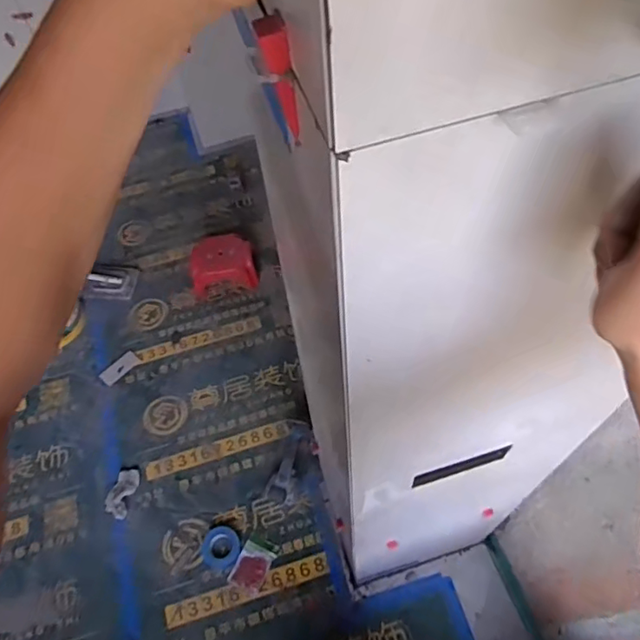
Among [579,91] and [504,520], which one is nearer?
[579,91]

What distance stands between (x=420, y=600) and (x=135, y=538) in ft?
3.02

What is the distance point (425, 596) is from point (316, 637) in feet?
1.16

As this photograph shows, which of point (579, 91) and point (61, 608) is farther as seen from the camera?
point (61, 608)

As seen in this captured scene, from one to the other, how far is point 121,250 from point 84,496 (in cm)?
100.7

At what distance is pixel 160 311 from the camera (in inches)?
87.91

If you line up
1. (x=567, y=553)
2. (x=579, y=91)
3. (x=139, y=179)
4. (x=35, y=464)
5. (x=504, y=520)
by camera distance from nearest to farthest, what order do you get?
1. (x=579, y=91)
2. (x=567, y=553)
3. (x=504, y=520)
4. (x=35, y=464)
5. (x=139, y=179)

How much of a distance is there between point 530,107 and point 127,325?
2.11 m

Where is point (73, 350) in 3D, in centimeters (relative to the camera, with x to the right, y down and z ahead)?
(-96.0, 12.0, 212.7)

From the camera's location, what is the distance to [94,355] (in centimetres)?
211.3

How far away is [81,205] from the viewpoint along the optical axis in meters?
0.23

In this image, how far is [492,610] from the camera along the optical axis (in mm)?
1647

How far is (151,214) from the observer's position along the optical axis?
2.56 m

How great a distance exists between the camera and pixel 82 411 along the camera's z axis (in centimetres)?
200.3

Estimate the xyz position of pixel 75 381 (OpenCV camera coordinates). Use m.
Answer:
(-0.923, 0.231, 2.065)

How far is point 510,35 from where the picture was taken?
0.24 m

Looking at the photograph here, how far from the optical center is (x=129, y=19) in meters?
0.19

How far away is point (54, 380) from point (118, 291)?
426mm

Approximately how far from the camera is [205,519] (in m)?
1.81

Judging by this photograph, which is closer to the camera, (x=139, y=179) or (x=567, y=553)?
(x=567, y=553)

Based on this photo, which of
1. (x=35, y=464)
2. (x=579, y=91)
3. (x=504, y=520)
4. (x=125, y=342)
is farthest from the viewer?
(x=125, y=342)

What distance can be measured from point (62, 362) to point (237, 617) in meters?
1.13

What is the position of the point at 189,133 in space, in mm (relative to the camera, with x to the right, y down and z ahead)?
(-645, -923, 2699)
